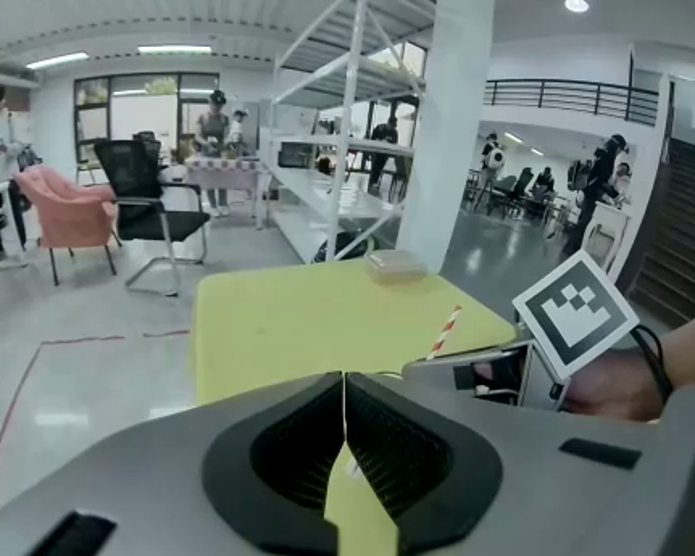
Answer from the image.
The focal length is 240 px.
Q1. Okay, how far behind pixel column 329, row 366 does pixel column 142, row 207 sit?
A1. 98 cm

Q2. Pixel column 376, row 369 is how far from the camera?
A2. 40 cm

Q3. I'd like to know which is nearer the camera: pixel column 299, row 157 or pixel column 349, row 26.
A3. pixel column 349, row 26

